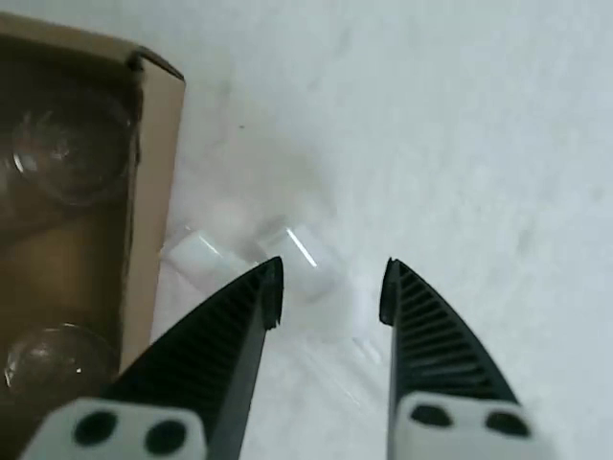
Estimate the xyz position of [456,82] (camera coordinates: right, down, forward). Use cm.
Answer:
(5.8, -6.1, 17.8)

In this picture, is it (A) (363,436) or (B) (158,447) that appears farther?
(A) (363,436)

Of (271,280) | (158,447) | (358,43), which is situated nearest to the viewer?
(158,447)

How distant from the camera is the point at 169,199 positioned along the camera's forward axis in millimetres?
167

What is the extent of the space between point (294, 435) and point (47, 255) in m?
0.13

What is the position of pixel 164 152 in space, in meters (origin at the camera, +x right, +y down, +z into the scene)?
(-0.051, -0.027, 0.148)

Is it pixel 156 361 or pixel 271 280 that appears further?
pixel 271 280

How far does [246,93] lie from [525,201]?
0.12 metres

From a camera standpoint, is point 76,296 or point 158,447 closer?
point 158,447

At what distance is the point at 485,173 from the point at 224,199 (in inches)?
4.29

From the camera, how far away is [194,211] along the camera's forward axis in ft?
0.56

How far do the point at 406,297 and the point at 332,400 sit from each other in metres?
0.10

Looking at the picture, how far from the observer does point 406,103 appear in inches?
6.98

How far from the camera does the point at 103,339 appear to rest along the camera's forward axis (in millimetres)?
172

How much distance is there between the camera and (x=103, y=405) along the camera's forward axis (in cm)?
7.8

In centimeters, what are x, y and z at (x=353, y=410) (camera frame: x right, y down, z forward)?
(1.7, 8.0, 19.2)

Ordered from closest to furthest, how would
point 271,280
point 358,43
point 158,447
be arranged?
point 158,447
point 271,280
point 358,43

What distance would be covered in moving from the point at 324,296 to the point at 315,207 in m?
0.04

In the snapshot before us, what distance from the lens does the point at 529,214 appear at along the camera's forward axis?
7.34 inches

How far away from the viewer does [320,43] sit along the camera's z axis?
0.17 metres

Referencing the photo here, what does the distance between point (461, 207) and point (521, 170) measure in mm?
30

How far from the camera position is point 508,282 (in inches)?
7.45

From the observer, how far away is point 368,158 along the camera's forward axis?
7.04 inches
